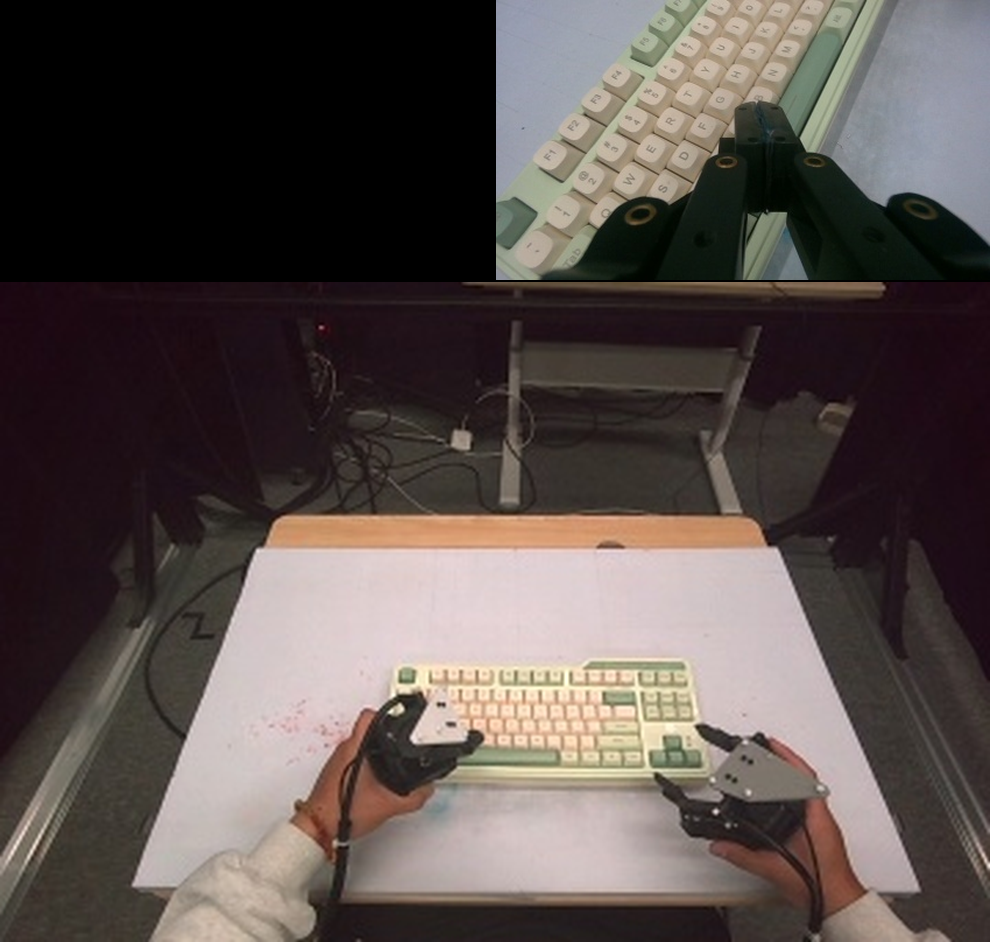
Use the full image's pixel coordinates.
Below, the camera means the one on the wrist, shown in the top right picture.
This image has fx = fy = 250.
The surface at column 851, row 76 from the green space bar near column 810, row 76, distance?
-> 0.029 metres
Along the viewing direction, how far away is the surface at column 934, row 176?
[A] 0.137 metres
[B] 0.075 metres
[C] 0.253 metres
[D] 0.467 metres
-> A
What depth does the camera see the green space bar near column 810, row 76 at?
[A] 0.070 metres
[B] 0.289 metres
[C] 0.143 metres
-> C
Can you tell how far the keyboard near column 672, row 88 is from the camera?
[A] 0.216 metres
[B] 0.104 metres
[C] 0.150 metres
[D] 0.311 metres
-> C
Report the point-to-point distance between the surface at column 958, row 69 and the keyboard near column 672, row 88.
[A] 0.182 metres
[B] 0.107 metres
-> A
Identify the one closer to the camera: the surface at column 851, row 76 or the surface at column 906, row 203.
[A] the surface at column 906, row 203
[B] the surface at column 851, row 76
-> A
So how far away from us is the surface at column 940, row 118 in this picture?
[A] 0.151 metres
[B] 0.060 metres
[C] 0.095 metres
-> A
